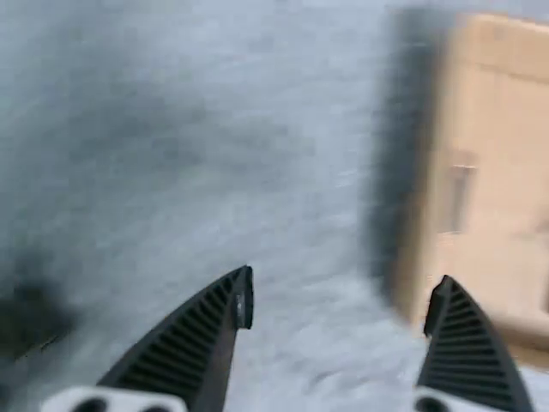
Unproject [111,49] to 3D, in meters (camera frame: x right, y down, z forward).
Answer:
(-0.097, -0.088, 0.217)

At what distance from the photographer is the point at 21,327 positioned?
0.204m

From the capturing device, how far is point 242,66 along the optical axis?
218 millimetres

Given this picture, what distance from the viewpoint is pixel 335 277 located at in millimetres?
212

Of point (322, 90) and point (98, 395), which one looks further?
point (322, 90)

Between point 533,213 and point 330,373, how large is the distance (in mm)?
143

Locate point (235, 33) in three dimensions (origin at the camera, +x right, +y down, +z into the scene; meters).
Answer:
(-0.028, -0.097, 0.219)

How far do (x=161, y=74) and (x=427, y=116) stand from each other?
0.494 ft

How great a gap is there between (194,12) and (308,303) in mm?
174

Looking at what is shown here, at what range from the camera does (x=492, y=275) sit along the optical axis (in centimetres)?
21.3

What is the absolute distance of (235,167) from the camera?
214mm

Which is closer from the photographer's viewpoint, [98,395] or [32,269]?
[98,395]

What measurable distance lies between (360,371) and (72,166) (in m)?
0.192

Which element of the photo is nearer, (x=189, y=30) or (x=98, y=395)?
(x=98, y=395)

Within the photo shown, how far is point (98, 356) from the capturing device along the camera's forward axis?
0.206 m

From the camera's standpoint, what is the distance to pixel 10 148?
0.698 feet

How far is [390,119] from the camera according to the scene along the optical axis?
0.218 metres

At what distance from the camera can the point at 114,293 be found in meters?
0.208

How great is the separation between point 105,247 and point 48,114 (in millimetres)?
80

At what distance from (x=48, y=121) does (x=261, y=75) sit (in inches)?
4.73

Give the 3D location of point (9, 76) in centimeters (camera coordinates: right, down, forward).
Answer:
(-15.4, -7.2, 21.5)
